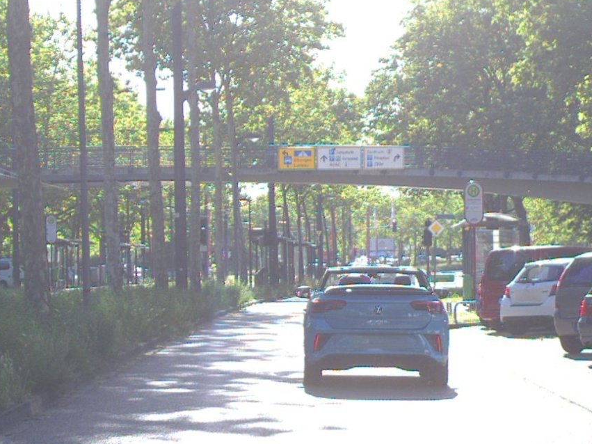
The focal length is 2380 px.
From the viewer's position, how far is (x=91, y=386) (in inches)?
995

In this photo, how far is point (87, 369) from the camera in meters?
24.9

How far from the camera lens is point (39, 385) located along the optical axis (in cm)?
2341

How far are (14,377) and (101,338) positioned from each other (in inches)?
292

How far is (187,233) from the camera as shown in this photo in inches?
2308

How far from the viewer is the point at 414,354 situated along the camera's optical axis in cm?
2792

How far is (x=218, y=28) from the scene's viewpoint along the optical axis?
7124cm

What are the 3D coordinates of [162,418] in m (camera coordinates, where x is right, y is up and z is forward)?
(-1.26, -1.84, 22.48)

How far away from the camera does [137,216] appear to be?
46.5 meters

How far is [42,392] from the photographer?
22759 mm

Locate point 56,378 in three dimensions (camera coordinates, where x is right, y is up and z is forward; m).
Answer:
(-2.45, -1.60, 24.43)

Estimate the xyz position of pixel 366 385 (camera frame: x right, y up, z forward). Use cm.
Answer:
(86, -195, 2864)

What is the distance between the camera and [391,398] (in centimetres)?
2628
